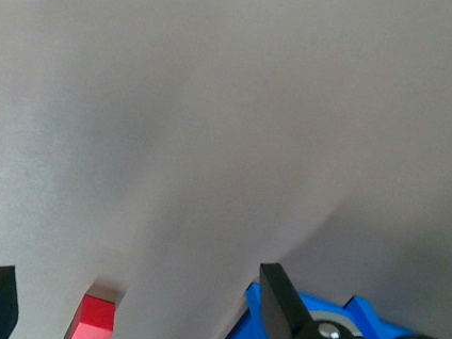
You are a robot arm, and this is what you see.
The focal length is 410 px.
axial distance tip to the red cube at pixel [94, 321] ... 224 mm
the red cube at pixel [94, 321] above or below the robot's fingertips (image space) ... below
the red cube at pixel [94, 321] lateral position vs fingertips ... 57 mm left
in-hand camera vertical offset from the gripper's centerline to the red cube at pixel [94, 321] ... 165 mm down
